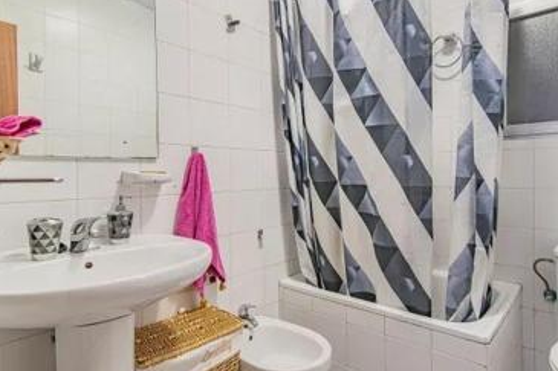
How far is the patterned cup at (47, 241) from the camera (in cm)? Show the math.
Endpoints: (44, 217), (44, 259)
Real size ~ 12.9 cm
Size in the image = 259 - 217 = 42 px
Focal length ~ 350 px
Distance from the camera = focal length * real size / size in the image = 350 * 12.9 / 42 = 107.5 cm
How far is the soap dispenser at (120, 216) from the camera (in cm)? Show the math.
Endpoints: (121, 195), (114, 242)
Real size ~ 17.2 cm
Size in the image = sqrt((121 - 114)**2 + (242 - 195)**2) = 48 px
Distance from the camera = focal length * real size / size in the image = 350 * 17.2 / 48 = 125.4 cm
